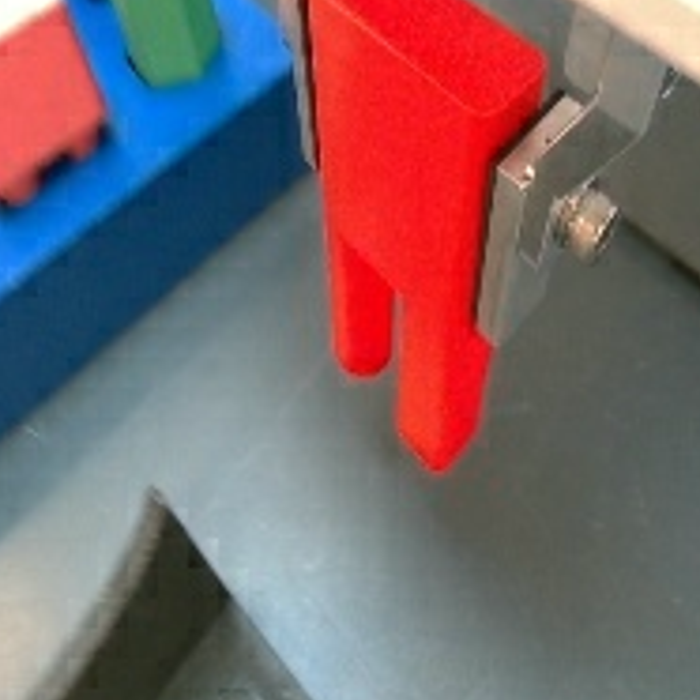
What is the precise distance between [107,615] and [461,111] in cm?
13.0

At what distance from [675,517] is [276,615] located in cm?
15.1

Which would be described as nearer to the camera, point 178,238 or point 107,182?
point 107,182

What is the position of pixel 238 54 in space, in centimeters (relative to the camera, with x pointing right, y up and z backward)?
(-5.0, 10.0, -26.5)

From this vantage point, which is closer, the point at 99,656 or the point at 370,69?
the point at 370,69

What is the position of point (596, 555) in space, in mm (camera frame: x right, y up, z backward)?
(91, -57, -213)

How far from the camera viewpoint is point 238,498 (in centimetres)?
23.4

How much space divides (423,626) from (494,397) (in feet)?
0.249

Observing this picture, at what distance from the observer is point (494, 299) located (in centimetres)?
11.9

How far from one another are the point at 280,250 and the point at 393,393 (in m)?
0.079

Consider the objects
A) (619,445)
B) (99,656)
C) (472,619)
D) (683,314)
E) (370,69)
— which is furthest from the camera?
(683,314)

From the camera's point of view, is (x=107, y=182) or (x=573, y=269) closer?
(x=107, y=182)

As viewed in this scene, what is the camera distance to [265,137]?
27.0cm

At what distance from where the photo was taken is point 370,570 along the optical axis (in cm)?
21.8

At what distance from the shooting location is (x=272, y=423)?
24.6 centimetres

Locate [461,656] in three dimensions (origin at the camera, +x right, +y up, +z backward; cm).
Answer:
(3.9, -8.0, -20.4)

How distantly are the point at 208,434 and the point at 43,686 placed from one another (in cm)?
10.0

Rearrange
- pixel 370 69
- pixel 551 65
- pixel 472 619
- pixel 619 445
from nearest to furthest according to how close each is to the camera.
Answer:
pixel 370 69 < pixel 472 619 < pixel 619 445 < pixel 551 65

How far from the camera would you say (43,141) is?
228mm

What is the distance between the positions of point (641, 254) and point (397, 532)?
152 mm

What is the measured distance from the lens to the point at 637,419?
0.232 m

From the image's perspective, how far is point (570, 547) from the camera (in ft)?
0.705

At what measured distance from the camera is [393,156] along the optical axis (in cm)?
11.9
